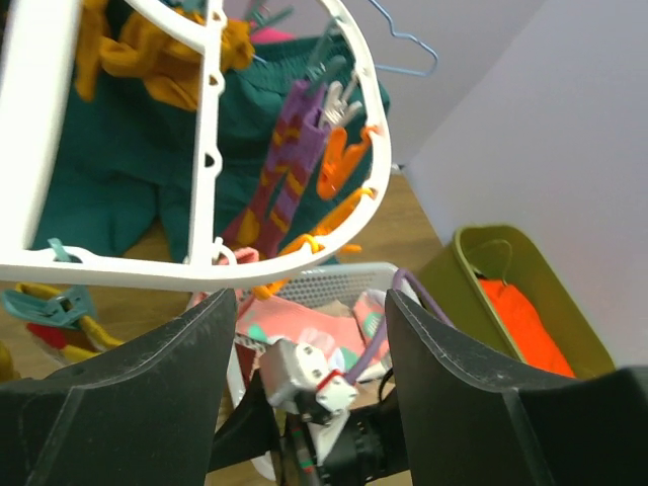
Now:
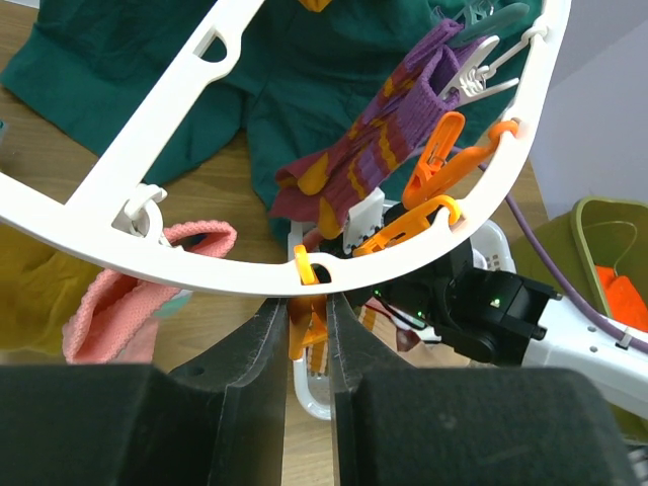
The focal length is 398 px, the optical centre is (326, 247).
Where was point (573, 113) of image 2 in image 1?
[443, 160]
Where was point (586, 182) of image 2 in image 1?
[466, 214]
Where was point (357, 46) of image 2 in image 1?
[241, 140]
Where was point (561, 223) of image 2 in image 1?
[447, 251]
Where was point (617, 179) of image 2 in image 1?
[487, 208]
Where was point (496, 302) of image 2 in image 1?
hidden
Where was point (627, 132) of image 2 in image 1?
[484, 170]
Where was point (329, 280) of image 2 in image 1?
moved
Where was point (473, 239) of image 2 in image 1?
[378, 277]
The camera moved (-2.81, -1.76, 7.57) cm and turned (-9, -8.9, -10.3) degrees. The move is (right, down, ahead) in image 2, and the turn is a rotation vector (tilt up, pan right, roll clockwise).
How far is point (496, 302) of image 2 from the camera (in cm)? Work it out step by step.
Same point in image 1: hidden, so can't triangulate
Depth by eye ~ 33.7 cm
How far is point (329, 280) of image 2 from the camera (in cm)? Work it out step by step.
Same point in image 1: it moved, so can't triangulate
Depth by eye ~ 13.5 cm
